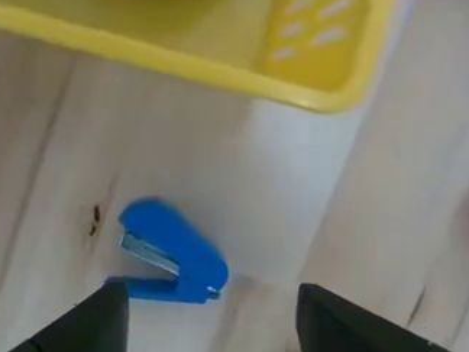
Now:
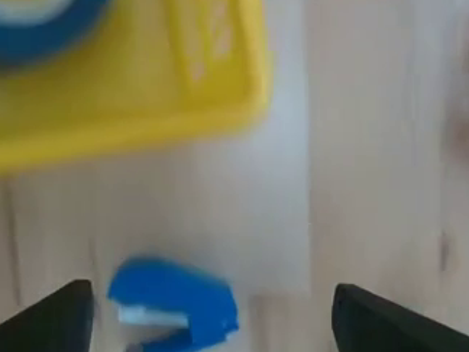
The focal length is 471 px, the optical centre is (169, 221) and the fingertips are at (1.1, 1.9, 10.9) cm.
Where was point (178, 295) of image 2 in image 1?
[180, 245]
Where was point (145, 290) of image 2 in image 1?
[152, 229]
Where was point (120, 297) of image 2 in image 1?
[129, 225]
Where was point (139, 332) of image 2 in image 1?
[133, 264]
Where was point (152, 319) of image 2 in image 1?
[149, 257]
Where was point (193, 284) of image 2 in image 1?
[196, 243]
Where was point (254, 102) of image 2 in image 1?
[340, 94]
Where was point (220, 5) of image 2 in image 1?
[344, 0]
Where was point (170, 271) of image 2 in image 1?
[180, 223]
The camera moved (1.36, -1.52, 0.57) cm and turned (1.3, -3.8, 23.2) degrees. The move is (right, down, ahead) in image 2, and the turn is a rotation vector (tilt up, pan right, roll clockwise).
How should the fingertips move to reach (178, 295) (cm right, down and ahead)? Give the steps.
Same point in image 1: (180, 245)
Lens distortion: small
With the camera's turn undone = (180, 245) rotated by (-1.3, 3.8, -23.2) degrees = (221, 243)
Disparity in y = 243 - 295 = -52 px
Pixels from centre = 243 - 221 = 22 px
Depth = (focal length * move down - pixels from centre * move ahead) / disparity = (471 * (-1.52) - 22 * 0.57) / (-52) = (-715.92 - 12.54) / (-52) = -728.46 / (-52) = 14.0 cm
Right of the camera = (x - centre x) * depth / focal length = (178 - 169) * 14.0 / 471 = 0.3 cm
Down from the camera = (y - centre y) * depth / focal length = (295 - 221) * 14.0 / 471 = 2.2 cm
Offset = (right, down, depth) - fingertips = (0.3, 2.2, 14.0) - (1.1, 1.9, 10.9) = (-0.8, 0.3, 3.1) cm
Between the fingers? no
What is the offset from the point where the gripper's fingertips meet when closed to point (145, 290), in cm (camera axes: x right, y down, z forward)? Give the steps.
Same point in image 1: (152, 229)
Lens distortion: small
With the camera's turn undone = (152, 229) rotated by (-1.3, 3.8, -23.2) degrees = (189, 239)
Disparity in y = 239 - 290 = -51 px
Pixels from centre = 239 - 221 = 18 px
Depth = (focal length * move down - pixels from centre * move ahead) / disparity = (471 * (-1.52) - 18 * 0.57) / (-51) = (-715.92 - 10.26) / (-51) = -726.18 / (-51) = 14.2 cm
Right of the camera = (x - centre x) * depth / focal length = (145 - 169) * 14.2 / 471 = -0.7 cm
Down from the camera = (y - centre y) * depth / focal length = (290 - 221) * 14.2 / 471 = 2.1 cm
Offset = (right, down, depth) - fingertips = (-0.7, 2.1, 14.2) - (1.1, 1.9, 10.9) = (-1.8, 0.2, 3.3) cm
Between the fingers? no
